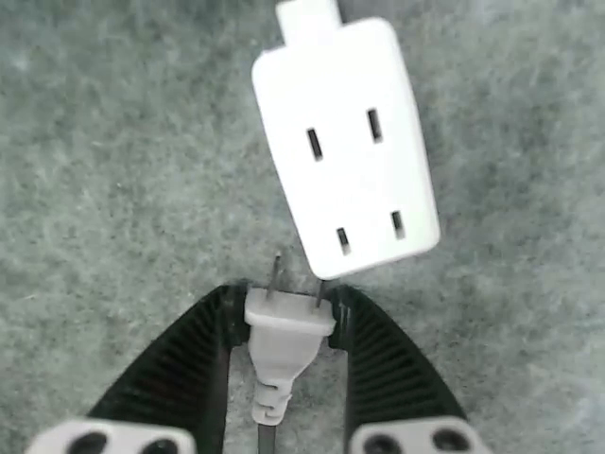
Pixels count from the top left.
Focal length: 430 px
Which of these is closer to the viewer: the surface at x=207, y=424 or the surface at x=538, y=110?
A. the surface at x=538, y=110
B. the surface at x=207, y=424
B
Compute the depth of the surface at x=376, y=84 in camera coordinates.
A. 2 inches
B. 3 inches
B
Tell which is farther away: the surface at x=166, y=316 or the surface at x=236, y=112.
A. the surface at x=236, y=112
B. the surface at x=166, y=316
B
which one is more distant the surface at x=479, y=342 or the surface at x=435, y=180
A. the surface at x=435, y=180
B. the surface at x=479, y=342
B
